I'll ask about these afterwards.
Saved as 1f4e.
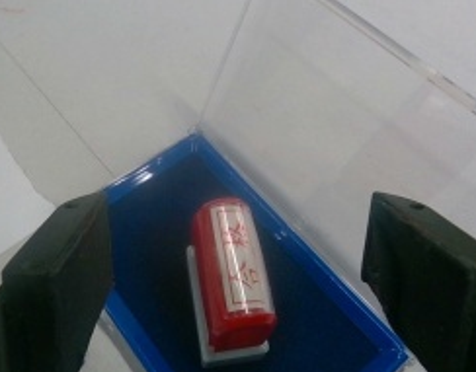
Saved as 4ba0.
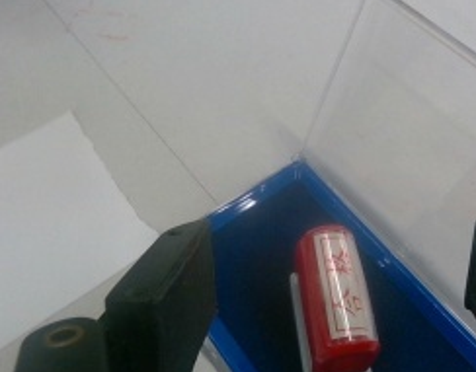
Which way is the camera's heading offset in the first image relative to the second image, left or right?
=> Right
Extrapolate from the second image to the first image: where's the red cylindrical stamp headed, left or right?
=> Left
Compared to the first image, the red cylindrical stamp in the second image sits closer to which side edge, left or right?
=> Right
